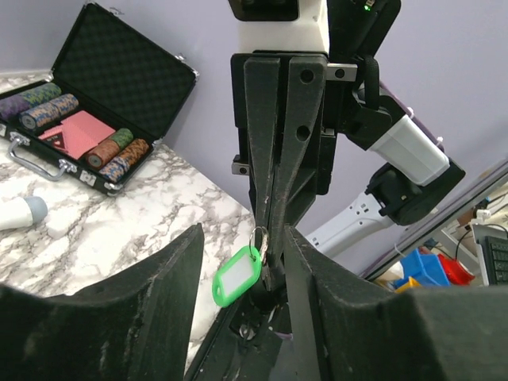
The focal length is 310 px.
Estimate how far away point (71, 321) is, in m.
0.05
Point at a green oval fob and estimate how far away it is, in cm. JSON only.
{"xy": [239, 275], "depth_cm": 16.9}
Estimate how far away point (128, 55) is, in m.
0.75
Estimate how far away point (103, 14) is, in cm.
71.7
